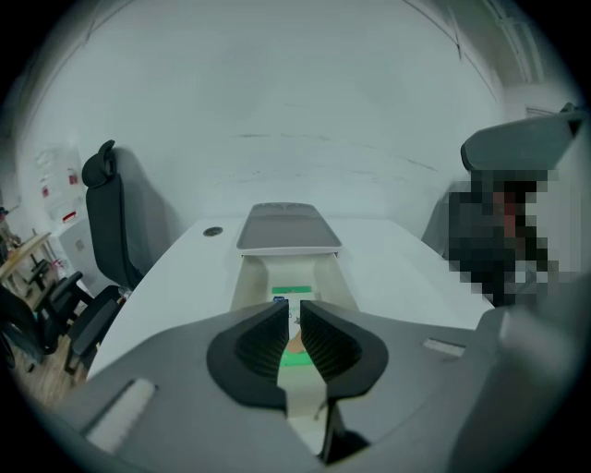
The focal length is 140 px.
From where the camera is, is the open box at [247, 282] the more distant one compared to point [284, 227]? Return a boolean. false
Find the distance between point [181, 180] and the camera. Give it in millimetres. roughly 443 mm
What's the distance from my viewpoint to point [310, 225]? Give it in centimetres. roughly 32.3 cm
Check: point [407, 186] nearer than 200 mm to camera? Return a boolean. false
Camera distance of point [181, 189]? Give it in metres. roughly 0.460 m
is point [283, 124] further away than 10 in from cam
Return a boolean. true
